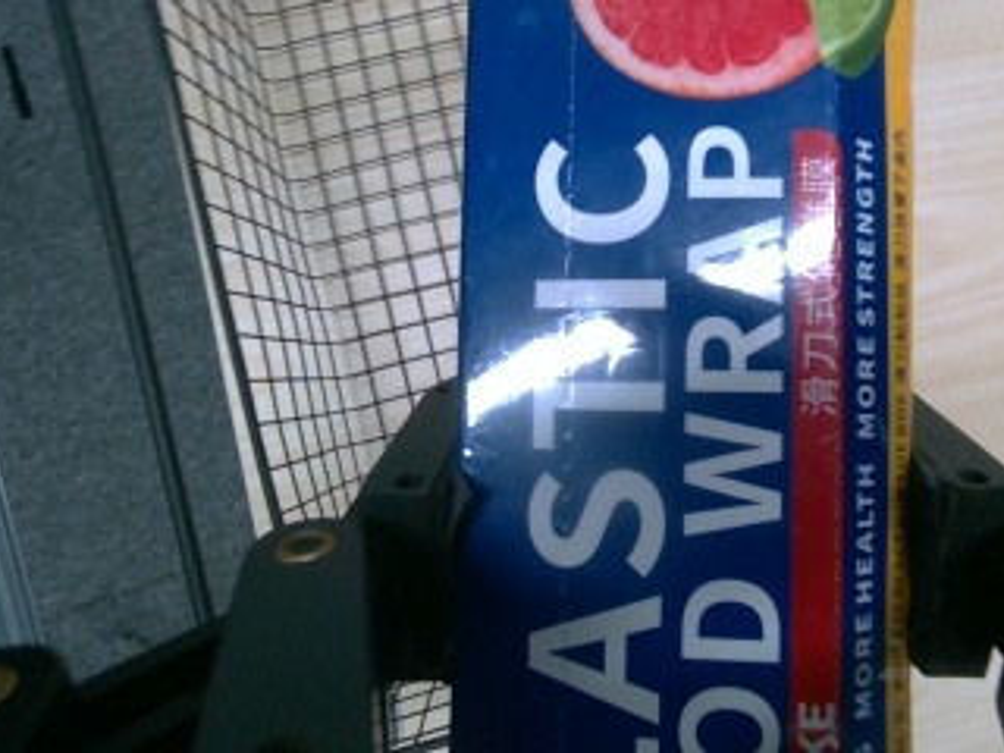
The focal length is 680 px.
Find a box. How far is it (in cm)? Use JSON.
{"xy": [685, 221], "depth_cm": 7.5}
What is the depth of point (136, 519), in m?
0.94
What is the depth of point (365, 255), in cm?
26.2
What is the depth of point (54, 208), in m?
0.91
